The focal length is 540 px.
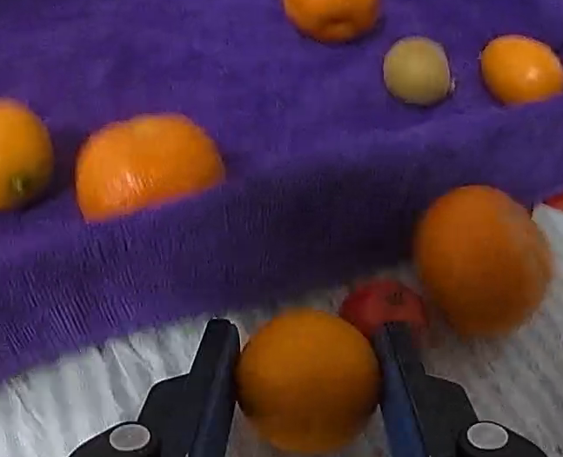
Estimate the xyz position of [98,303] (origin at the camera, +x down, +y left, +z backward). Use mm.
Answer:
(19, 45, -125)

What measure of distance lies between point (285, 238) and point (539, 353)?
84 mm

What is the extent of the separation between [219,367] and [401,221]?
7.6cm

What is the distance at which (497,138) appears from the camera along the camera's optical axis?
0.514 feet

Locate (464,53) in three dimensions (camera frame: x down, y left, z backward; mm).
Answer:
(-85, -89, -239)

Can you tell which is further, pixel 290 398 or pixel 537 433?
pixel 537 433

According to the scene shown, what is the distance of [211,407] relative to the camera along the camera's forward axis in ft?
0.31

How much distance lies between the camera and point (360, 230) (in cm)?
15.1

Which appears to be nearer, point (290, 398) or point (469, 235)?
point (290, 398)

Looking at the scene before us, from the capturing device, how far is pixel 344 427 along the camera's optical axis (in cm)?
10.5

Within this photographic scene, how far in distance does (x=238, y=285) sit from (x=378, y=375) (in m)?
0.05

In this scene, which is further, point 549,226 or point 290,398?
point 549,226

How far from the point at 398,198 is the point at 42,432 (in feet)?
0.38

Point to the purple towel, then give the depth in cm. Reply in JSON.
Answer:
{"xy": [158, 50], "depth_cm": 22.0}

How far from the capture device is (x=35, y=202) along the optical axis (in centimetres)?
16.0

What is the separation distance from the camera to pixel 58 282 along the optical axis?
0.384 ft

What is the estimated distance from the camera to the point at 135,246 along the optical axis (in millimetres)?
121

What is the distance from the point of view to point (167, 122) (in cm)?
14.4
